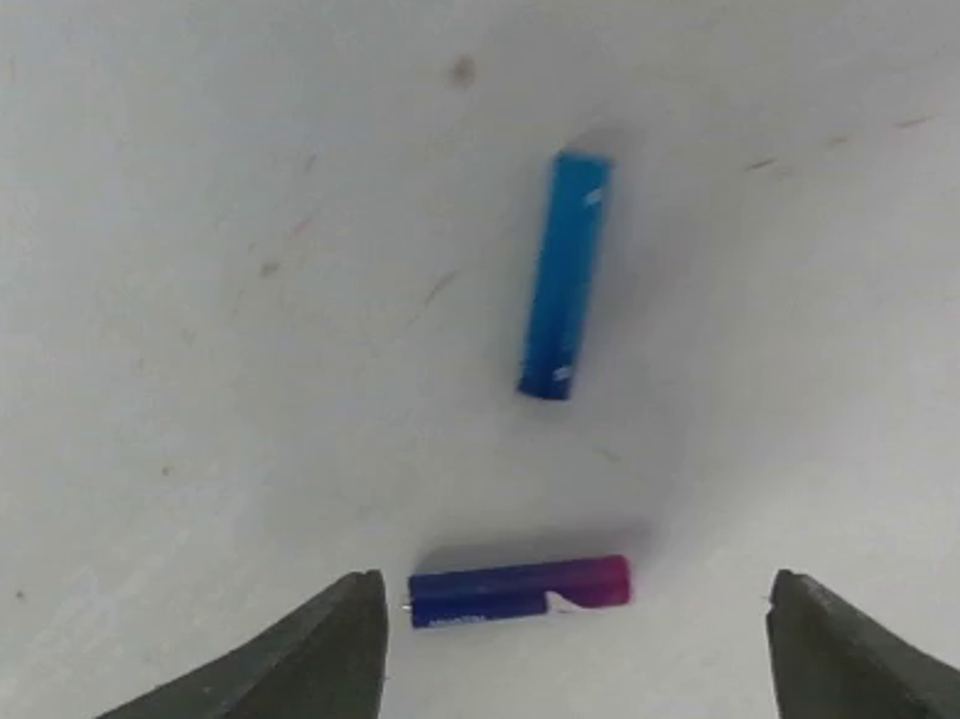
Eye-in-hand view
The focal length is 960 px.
Cropping away the lower part of the picture bit by bit, which of the purple battery at (548, 587) or the blue battery at (580, 175) is the last to remain? the blue battery
Suppose a haze effect is added that grows stronger toward the top of the picture; which of the blue battery at (580, 175) or the purple battery at (548, 587) looks hazier? the blue battery
